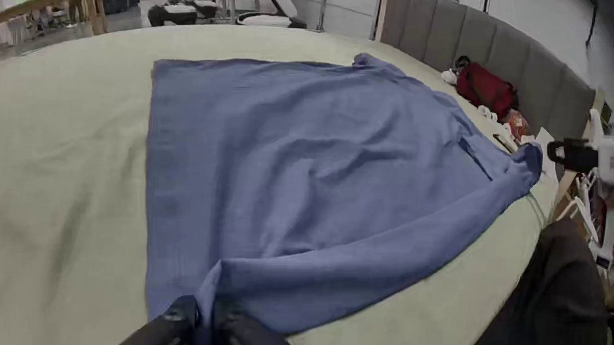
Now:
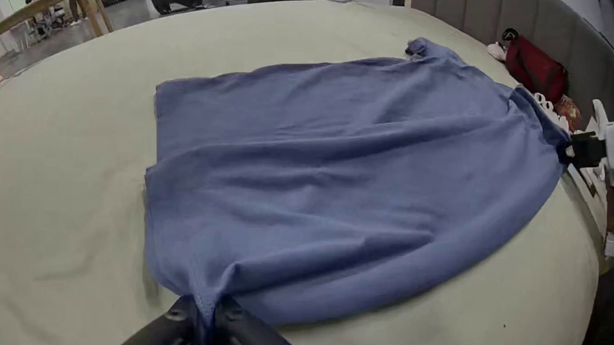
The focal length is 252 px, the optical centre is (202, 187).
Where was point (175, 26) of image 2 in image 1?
[170, 33]
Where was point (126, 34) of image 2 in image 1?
[127, 33]
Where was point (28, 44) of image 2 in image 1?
[23, 39]
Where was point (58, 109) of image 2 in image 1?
[71, 74]
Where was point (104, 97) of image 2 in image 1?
[112, 68]
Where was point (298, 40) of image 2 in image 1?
[265, 50]
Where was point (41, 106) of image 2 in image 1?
[55, 72]
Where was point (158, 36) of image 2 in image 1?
[156, 38]
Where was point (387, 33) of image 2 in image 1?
[344, 53]
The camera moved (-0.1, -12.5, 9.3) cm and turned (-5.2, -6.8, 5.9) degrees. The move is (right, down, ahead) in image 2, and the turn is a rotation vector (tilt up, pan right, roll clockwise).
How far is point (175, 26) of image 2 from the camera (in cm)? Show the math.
Same point in image 1: (170, 33)
Lens distortion: too large to triangulate
Estimated depth: about 61.2 cm
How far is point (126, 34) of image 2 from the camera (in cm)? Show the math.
Same point in image 1: (127, 33)
Lens distortion: too large to triangulate
Estimated depth: about 67.9 cm
